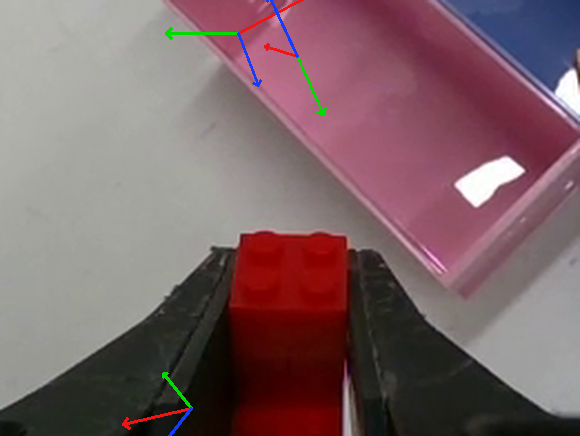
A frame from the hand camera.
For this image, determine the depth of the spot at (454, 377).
9.0cm
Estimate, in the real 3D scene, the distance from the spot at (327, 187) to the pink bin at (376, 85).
5.2cm
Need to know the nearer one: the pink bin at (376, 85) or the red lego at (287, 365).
the red lego
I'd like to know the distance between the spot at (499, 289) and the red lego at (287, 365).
25.9cm
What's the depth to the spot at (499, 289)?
36.6cm
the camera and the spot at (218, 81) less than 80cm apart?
yes
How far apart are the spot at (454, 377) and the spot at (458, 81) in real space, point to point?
30.4cm
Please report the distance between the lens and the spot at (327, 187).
39.5cm
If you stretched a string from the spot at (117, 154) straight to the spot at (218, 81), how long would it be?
6.2cm
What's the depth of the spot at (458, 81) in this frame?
37.8cm
